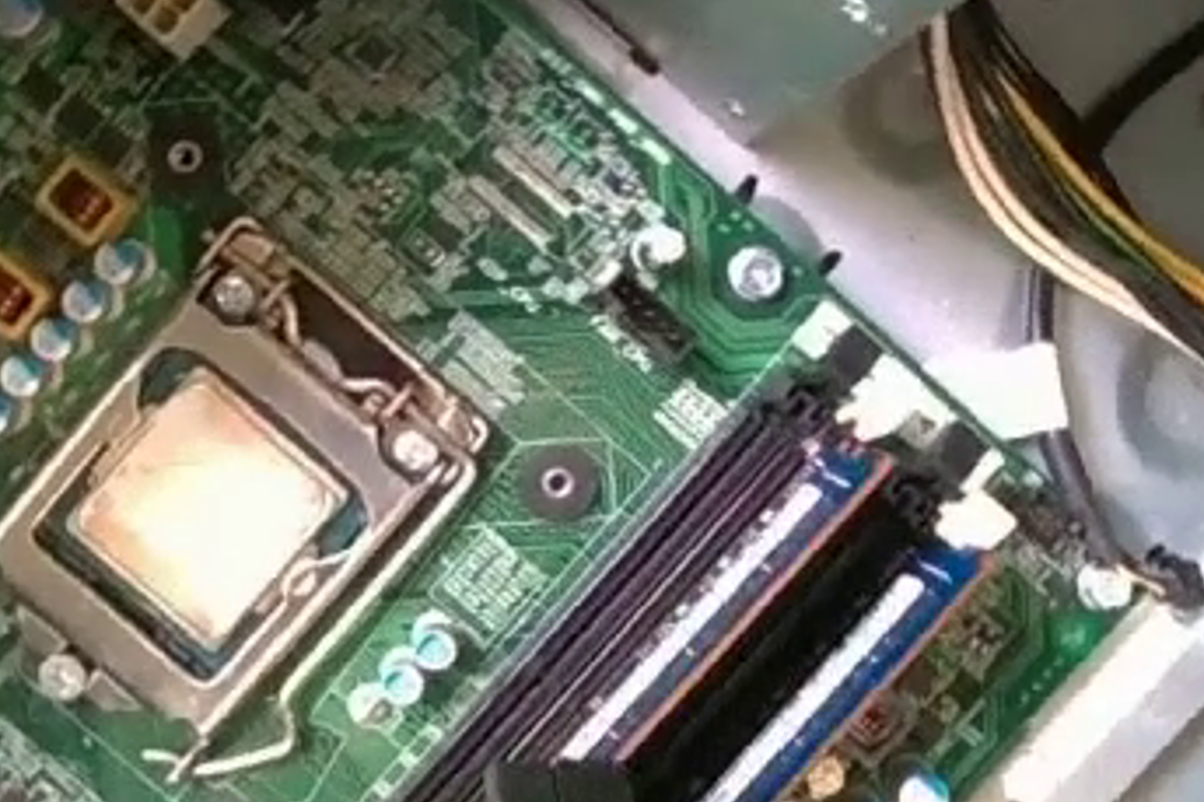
**Range to the CPU socket at (278, 457) (cm)? A rough figure will do. Reply in plain English.**
Close to 21 centimetres.

**Planning a pinch grasp on the CPU socket at (278, 457): how wide is it (cm)? A rough figure will do. Reply in plain English.**
About 7 centimetres, judging by the image.

**Estimate the distance from the camera to the green motherboard at (113, 323). Measure in cm. A rough figure will do. Reply in plain English.**
It's about 21 centimetres away.

